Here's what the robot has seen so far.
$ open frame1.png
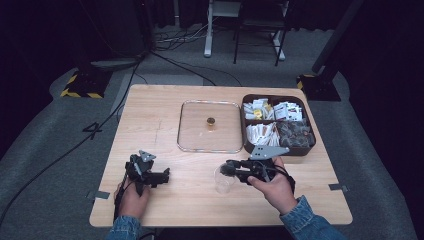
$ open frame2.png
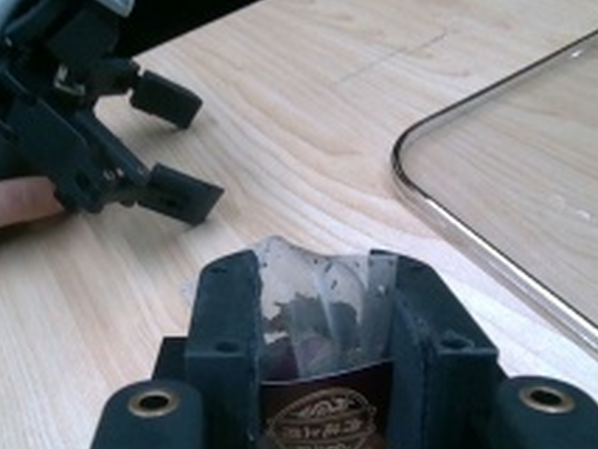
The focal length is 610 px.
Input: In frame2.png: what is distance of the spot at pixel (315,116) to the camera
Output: 38.1 cm
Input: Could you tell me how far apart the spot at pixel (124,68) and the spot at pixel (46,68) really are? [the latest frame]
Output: 7.7 cm
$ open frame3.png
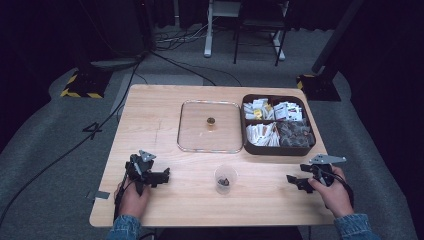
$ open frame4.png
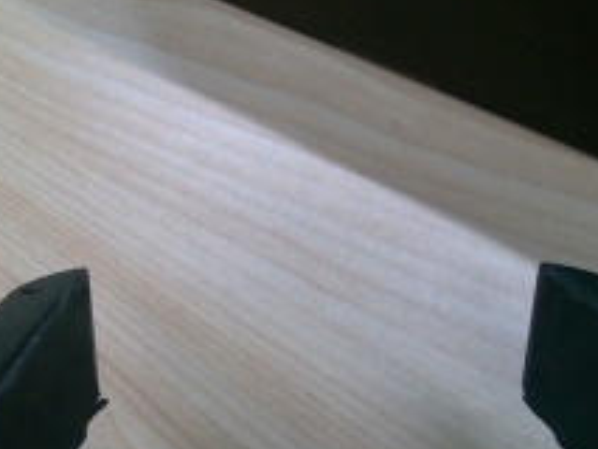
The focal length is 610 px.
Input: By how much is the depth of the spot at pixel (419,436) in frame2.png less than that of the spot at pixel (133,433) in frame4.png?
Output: 4.4 cm
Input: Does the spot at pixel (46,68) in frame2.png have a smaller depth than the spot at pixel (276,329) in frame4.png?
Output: nope
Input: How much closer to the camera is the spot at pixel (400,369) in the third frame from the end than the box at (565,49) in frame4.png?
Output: 4.7 cm
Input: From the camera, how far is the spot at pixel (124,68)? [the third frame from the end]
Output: 35.6 cm
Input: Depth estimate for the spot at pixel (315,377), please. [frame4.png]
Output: 12.7 cm
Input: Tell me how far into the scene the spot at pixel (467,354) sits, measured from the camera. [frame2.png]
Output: 7.6 cm
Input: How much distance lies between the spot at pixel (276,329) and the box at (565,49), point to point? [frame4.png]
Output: 8.5 cm
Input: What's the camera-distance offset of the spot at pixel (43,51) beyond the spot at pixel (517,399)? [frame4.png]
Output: 5.3 cm
